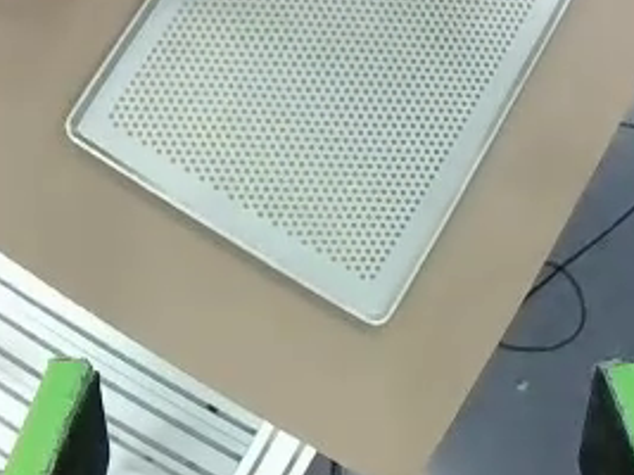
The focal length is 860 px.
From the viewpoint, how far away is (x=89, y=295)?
68.6cm

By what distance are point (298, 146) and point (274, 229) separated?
7.1cm

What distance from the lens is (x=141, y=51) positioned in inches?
27.15

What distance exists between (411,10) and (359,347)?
11.35 inches

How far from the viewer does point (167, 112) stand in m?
0.691

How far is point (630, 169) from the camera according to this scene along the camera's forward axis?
166.9 cm

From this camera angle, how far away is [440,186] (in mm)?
712

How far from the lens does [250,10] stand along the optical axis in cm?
69.9

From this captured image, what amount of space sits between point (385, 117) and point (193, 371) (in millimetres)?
263

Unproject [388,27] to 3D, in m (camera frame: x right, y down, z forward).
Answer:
(0.060, -0.177, 0.711)

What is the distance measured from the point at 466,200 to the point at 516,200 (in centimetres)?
4.5

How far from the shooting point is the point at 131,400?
818mm

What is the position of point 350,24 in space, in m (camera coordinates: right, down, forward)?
(0.028, -0.178, 0.707)

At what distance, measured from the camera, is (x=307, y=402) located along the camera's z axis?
0.703 m

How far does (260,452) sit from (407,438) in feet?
0.600

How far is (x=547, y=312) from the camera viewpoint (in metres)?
1.655

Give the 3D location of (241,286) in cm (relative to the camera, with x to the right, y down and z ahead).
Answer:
(-6.2, 4.0, 69.8)

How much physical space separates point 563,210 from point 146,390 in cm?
42.7
